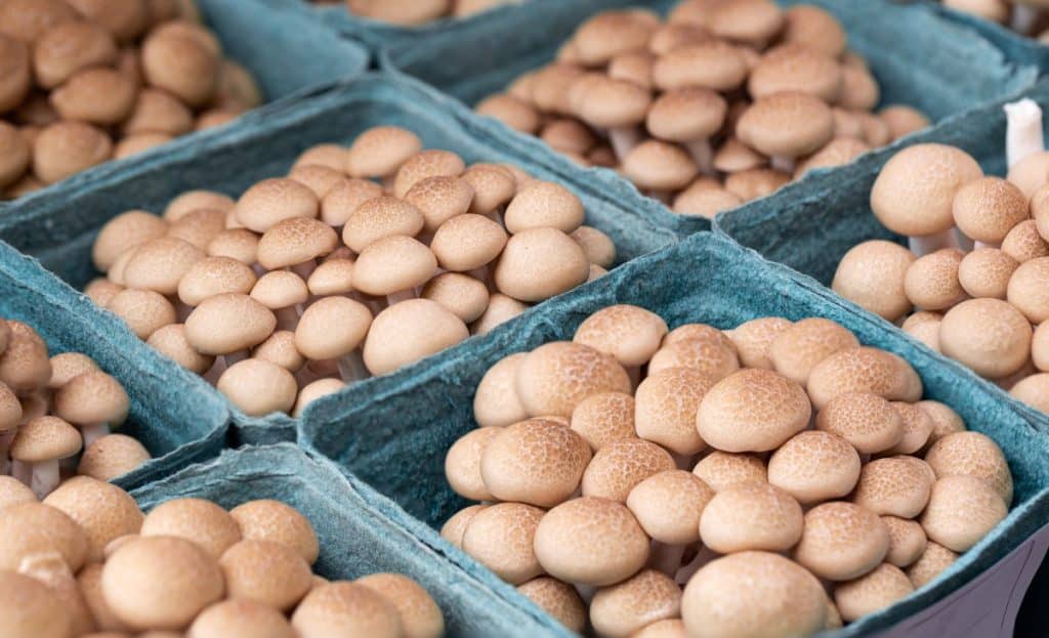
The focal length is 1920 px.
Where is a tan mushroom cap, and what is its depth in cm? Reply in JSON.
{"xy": [565, 378], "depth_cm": 38.6}
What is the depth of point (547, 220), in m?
0.426
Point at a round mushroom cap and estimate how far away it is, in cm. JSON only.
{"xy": [864, 376], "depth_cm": 38.0}
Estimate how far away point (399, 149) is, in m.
0.467
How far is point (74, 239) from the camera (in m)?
0.483
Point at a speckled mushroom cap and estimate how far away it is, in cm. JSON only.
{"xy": [531, 472], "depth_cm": 36.2}
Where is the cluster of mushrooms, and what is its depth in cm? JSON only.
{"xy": [341, 264], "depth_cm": 41.7}
